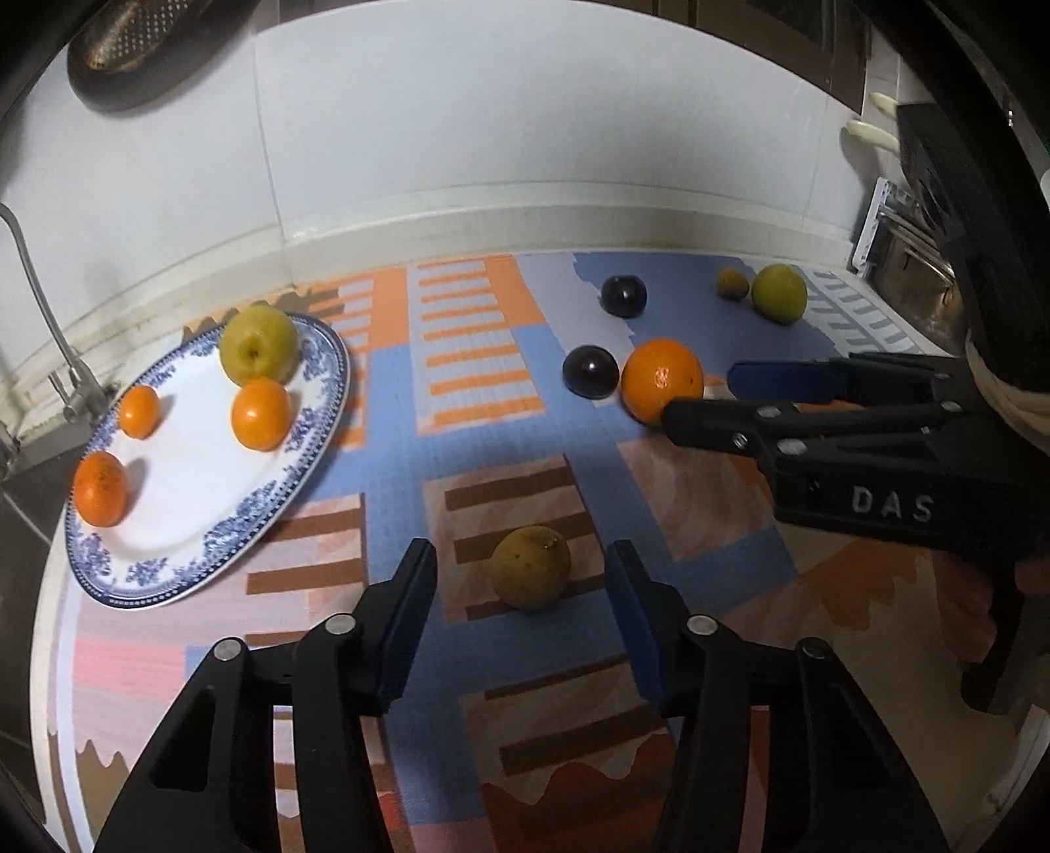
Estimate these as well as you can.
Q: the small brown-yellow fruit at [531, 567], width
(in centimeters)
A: Best guess: 2.6 cm.
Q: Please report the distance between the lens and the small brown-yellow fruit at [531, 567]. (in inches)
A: Looks like 4.6 in.
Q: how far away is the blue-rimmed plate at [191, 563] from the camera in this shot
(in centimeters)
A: 12.0 cm.
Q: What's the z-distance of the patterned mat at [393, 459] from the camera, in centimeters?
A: 17.3 cm.
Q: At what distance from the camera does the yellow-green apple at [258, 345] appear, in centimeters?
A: 17.8 cm from the camera.
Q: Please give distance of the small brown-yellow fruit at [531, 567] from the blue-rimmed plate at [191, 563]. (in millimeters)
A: Best guess: 140 mm.
